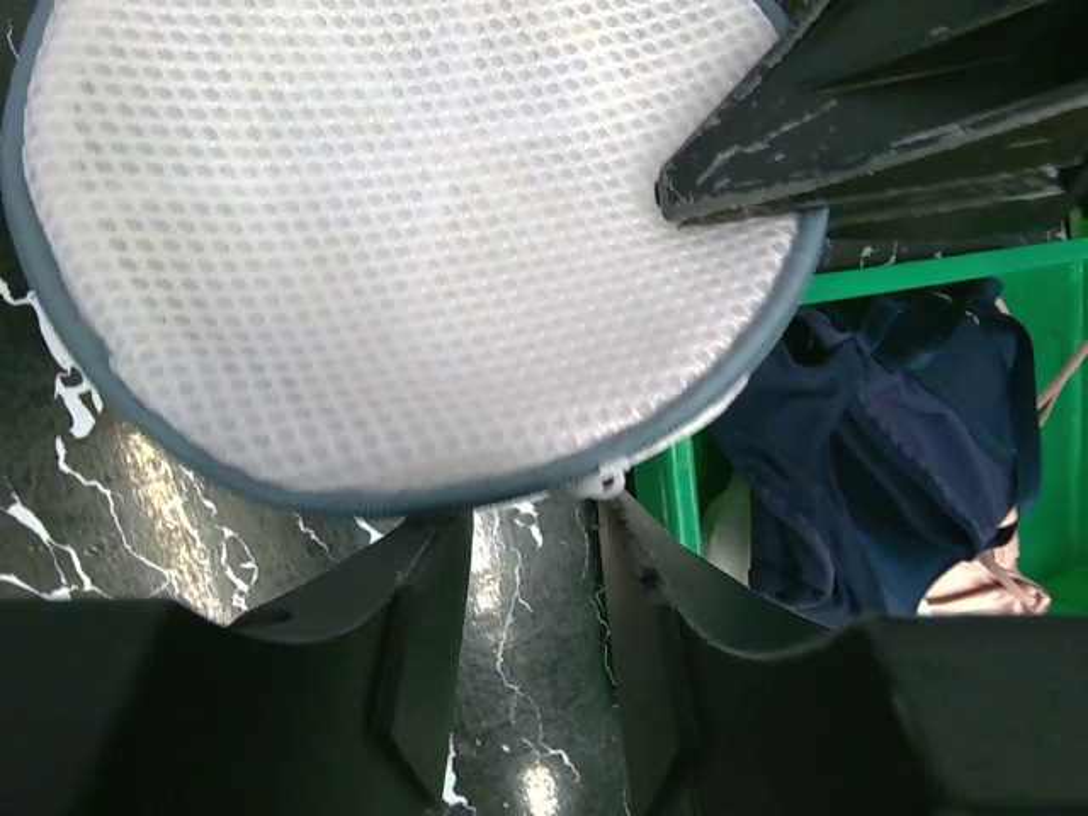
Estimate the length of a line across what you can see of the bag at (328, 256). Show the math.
Real span ≈ 14.4 cm
Edge pixels: (19, 256), (818, 256)
Span in the image = 818 - 19 = 799 px
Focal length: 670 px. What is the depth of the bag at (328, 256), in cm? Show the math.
Depth = focal length · real span / span in the image = 670 · 14.4 / 799 = 12.1 cm
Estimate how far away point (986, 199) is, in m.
0.14
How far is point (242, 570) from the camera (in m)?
0.26
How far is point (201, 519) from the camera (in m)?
0.26
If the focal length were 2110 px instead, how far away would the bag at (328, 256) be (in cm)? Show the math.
Depth = focal length · real span / span in the image = 2110 · 14.4 / 799 = 38.0 cm
